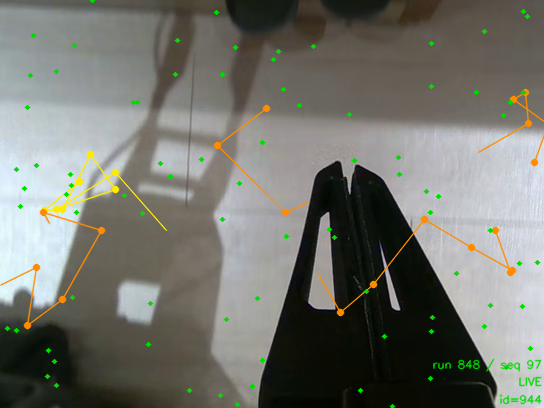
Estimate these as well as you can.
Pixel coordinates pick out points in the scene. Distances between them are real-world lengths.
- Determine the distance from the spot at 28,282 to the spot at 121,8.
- 14.4 inches.
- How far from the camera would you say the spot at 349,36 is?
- 20.5 inches.
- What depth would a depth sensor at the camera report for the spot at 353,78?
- 20.6 inches.
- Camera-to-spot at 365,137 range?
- 20.6 inches.
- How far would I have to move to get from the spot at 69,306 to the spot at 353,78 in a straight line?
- 18.1 inches.
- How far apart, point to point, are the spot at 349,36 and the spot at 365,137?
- 5.1 inches.
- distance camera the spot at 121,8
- 21.6 inches.
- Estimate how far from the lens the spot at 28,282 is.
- 22.7 inches.
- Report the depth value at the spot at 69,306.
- 22.4 inches.
